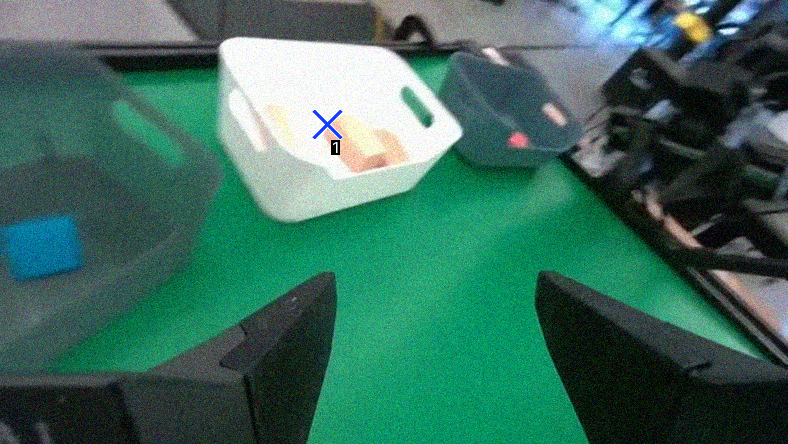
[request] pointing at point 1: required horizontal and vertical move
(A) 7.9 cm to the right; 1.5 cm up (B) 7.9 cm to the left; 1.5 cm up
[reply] B
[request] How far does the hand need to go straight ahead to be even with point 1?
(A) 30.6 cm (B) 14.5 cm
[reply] A
